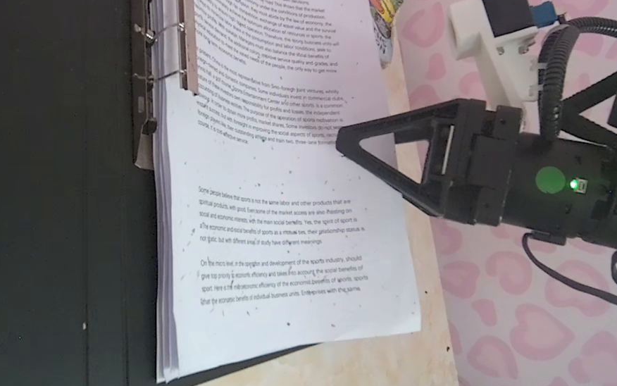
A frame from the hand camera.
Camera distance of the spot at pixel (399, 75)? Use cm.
69.2 cm
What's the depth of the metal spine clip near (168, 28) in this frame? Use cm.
24.1 cm
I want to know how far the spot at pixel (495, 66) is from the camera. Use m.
0.317 m
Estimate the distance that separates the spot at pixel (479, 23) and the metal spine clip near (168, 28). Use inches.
7.8 in
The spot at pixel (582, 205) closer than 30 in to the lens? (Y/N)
Y
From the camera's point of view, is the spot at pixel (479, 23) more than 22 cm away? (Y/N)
Y
